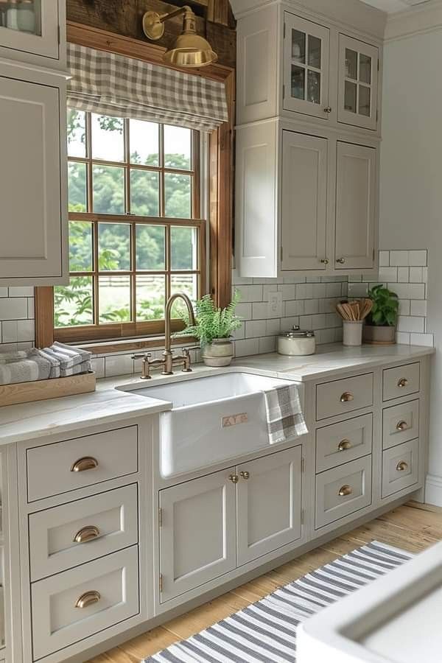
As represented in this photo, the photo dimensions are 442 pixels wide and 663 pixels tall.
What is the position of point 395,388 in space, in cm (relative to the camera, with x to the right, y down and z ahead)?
(101, 33, 391)

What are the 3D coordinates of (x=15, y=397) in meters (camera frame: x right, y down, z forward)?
(-0.77, 0.25, 2.52)

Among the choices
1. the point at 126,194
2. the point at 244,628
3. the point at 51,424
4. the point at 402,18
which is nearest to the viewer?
the point at 51,424

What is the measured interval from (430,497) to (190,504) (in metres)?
2.08

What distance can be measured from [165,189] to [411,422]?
2027 millimetres

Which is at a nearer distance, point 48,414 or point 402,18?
point 48,414

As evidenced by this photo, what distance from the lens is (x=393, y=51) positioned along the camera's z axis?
4145mm

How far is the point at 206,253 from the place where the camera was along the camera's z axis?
370 cm

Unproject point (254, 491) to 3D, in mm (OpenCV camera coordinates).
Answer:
(151, 721, 3033)

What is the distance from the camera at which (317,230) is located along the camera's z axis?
3.78 metres

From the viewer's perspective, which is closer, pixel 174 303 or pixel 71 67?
pixel 71 67

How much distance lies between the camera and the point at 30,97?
2387 mm

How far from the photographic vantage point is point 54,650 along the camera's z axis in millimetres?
2295

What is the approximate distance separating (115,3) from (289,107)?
100cm

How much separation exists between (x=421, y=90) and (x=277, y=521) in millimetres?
2711

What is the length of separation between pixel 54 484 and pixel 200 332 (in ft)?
4.48

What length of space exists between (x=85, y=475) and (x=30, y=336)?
796 millimetres

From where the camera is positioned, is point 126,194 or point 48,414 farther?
point 126,194

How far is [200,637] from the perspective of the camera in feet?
8.80

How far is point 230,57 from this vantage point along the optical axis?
361cm

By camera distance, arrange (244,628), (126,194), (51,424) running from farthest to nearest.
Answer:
(126,194), (244,628), (51,424)

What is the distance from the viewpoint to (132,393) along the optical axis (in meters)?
3.06

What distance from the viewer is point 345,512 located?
3617mm
